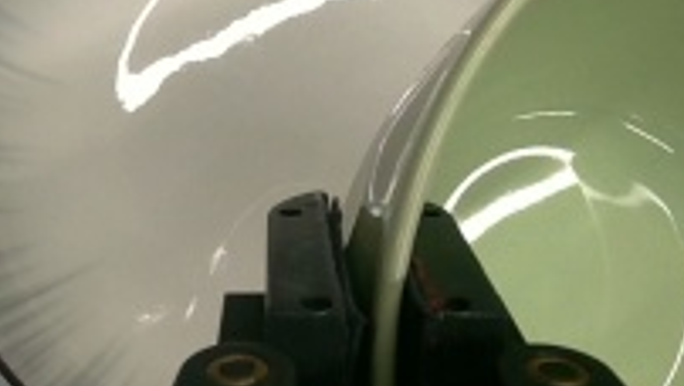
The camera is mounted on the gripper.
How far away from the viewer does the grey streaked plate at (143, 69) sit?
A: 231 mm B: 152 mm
A

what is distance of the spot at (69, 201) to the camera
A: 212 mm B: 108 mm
A

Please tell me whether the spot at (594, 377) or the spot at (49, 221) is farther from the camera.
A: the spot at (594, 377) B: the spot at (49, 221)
B

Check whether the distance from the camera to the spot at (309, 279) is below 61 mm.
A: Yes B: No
B

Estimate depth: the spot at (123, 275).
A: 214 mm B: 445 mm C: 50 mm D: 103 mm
A

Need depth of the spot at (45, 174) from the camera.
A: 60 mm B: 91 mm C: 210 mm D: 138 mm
C

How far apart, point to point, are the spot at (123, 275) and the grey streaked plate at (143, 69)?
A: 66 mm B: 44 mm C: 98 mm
A

